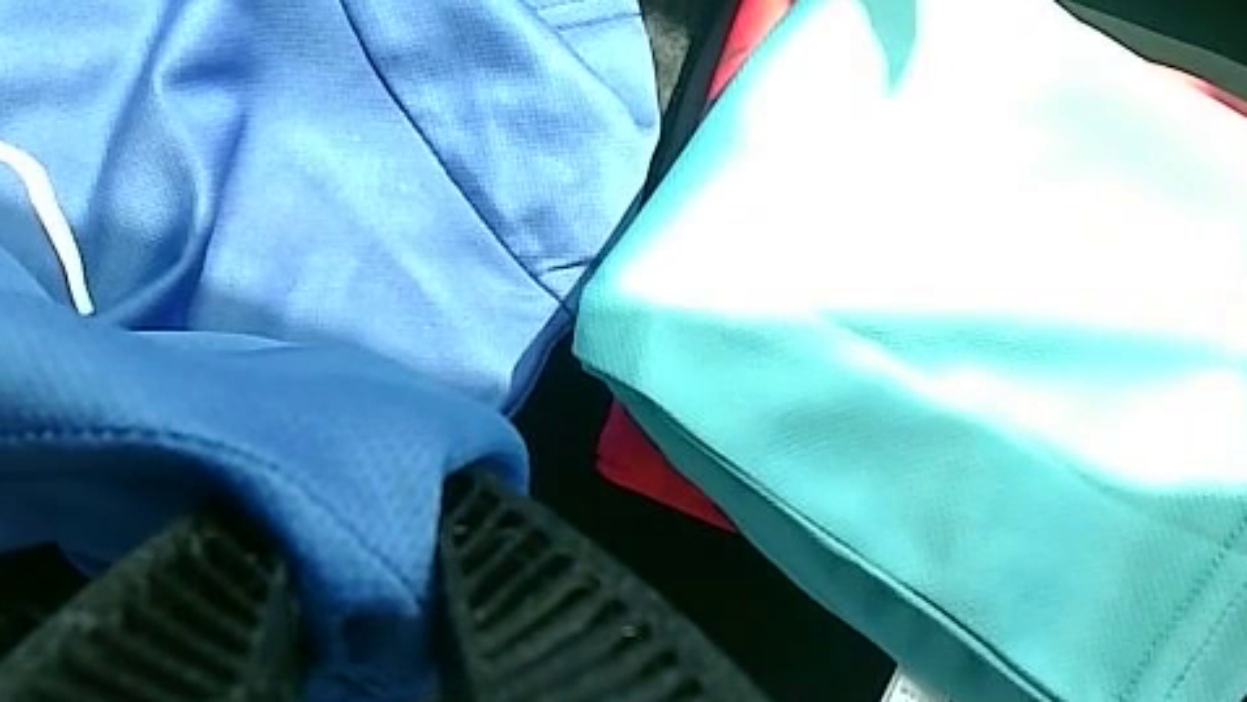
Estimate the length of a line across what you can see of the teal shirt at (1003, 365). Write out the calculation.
True size: about 14.6 cm
Opposite edges: (832, 612), (1198, 87)
Apparent size = sqrt((1198 - 832)^2 + (612 - 87)^2) = 640 px
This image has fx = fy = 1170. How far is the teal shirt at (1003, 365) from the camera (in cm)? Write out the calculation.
Distance = focal length * true size / apparent size = 1170 * 14.6 / 640 = 26.7 cm
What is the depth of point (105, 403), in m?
0.123
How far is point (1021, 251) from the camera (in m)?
0.251
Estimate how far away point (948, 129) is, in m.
0.255
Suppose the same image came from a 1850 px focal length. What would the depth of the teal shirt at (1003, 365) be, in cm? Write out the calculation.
Distance = focal length * true size / apparent size = 1850 * 14.6 / 640 = 42.2 cm
